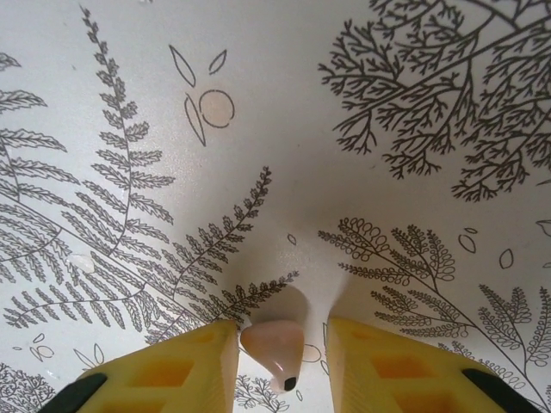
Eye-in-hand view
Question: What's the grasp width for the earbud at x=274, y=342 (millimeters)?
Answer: 14 mm

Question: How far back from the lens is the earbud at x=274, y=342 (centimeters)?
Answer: 8.9 cm

